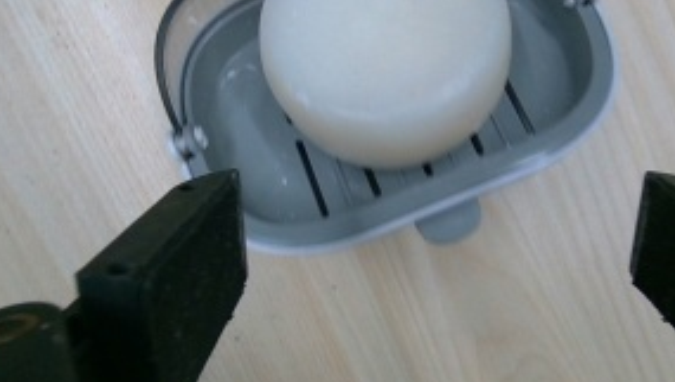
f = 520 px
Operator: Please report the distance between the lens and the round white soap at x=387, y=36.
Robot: I'd say 0.138m.
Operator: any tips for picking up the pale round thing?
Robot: grip it gently around its sides, since its smooth rounded surface could slip.
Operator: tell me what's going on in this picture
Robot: a smooth cream-white rounded object is sitting in a grey slotted dish with a thin handle, on a pale wood-grain surface. dark gripper parts show at the left and right edges.
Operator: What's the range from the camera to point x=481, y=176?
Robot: Depth: 0.160m.
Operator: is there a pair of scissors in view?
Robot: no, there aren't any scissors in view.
